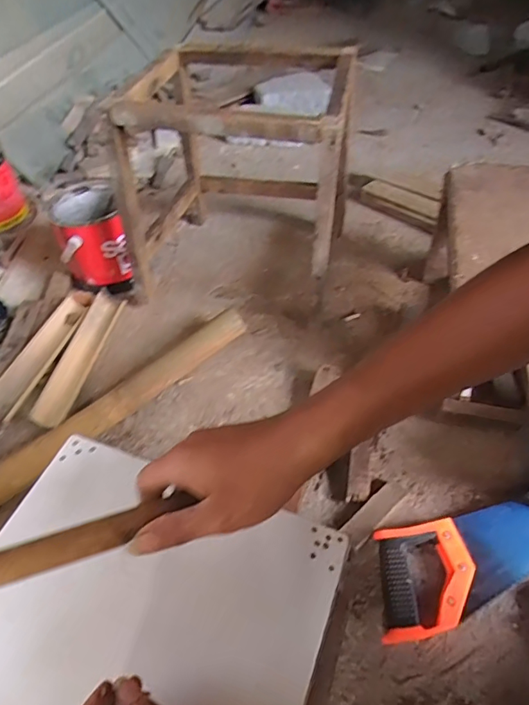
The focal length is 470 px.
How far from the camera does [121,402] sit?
2.230ft

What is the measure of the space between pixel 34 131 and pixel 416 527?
1199 millimetres

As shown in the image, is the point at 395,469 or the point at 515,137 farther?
the point at 515,137

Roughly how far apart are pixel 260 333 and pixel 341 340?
0.454 ft

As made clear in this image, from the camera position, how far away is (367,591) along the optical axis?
1.887 ft

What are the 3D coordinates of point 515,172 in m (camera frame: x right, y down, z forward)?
(0.368, -0.264, 0.694)

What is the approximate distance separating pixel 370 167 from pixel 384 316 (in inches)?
17.58

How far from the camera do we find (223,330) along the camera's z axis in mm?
746

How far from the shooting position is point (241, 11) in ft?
6.75

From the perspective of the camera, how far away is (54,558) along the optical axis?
31.0 centimetres

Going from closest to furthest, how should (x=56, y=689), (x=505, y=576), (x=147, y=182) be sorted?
(x=56, y=689) → (x=505, y=576) → (x=147, y=182)

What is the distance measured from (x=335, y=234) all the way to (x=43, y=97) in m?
0.90

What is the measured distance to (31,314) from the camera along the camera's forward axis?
81.1 cm

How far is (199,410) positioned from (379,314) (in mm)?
362

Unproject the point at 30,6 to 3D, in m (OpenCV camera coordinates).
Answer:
(-0.643, -0.950, 1.288)

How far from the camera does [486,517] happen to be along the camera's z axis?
602 millimetres

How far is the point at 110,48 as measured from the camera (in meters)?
1.52

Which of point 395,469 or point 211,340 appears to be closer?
point 395,469

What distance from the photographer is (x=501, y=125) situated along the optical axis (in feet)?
4.12

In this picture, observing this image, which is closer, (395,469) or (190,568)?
(190,568)

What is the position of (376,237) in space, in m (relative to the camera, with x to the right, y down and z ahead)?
(0.234, -0.239, 0.985)

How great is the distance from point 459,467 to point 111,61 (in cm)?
157.5

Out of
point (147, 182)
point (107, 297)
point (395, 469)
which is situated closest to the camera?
point (395, 469)
